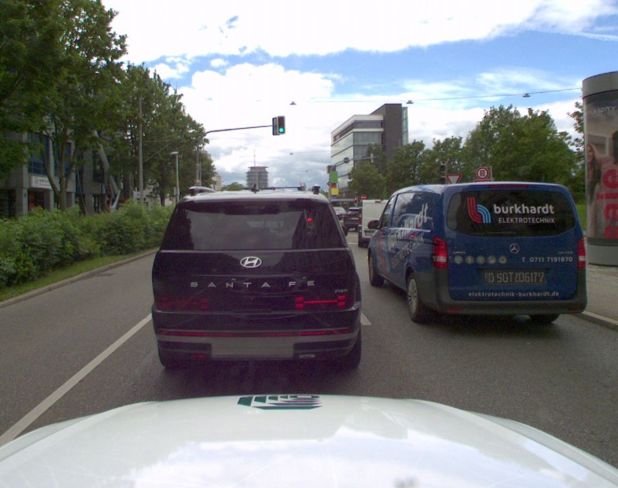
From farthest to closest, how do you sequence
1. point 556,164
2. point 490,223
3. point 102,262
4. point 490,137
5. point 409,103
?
point 490,137 > point 556,164 > point 409,103 > point 102,262 > point 490,223

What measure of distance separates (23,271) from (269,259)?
881cm

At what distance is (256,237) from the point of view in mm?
4041

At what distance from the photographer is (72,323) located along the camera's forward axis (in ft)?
22.7

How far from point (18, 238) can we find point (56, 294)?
1.41m

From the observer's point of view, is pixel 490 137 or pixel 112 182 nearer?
pixel 112 182

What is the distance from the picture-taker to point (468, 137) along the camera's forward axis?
202 feet

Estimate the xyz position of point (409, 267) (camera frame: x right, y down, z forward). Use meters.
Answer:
(1.37, 0.30, 7.19)

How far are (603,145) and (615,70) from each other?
1.82m

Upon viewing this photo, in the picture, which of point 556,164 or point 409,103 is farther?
point 556,164

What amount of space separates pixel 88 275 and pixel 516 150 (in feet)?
132

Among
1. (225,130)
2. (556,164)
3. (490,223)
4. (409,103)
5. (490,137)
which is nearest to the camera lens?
(490,223)

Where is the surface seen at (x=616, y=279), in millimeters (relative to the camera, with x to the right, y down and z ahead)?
(6069, 656, 10548)

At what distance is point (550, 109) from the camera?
45.9 meters

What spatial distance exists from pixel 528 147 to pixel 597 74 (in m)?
32.4

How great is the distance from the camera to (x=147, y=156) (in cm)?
4028

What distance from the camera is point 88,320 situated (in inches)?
282

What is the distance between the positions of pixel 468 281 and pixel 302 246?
108 inches

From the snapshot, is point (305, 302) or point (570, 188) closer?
point (305, 302)

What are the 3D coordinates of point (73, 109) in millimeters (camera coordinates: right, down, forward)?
(-12122, -6799, 24270)

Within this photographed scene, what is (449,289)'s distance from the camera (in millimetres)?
5939

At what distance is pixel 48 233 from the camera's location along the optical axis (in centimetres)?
1180

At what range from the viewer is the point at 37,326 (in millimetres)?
6891
